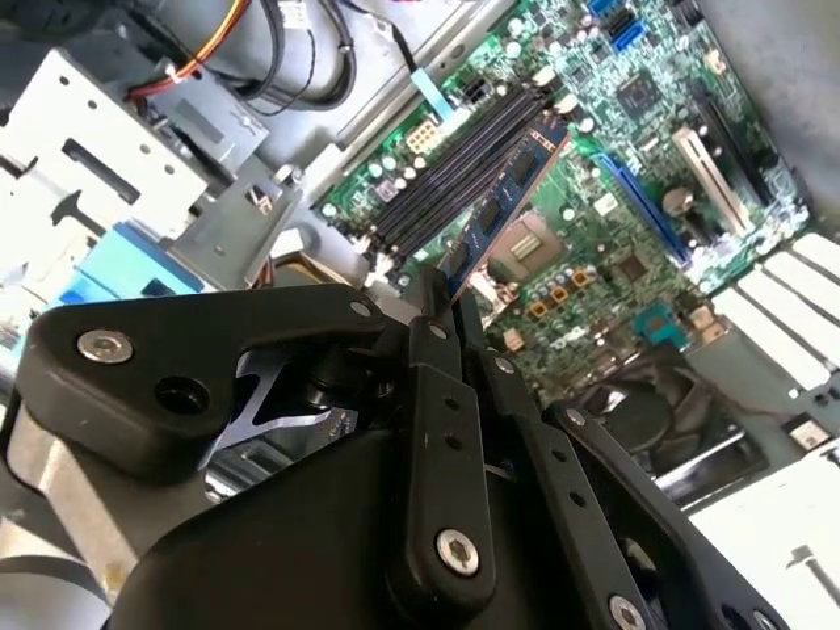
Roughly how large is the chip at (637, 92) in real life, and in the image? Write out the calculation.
True span ~ 2.3 cm
Edges: (628, 80), (650, 109)
Apparent span = sqrt((650 - 628)**2 + (109 - 80)**2) = 36 px
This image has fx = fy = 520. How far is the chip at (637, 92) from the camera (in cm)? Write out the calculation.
Distance = focal length * true span / apparent span = 520 * 2.3 / 36 = 33.2 cm
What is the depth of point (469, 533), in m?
0.065
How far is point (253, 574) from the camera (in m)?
0.056
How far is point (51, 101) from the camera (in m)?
0.174
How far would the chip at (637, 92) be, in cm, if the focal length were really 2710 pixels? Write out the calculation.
Distance = focal length * true span / apparent span = 2710 * 2.3 / 36 = 173.1 cm
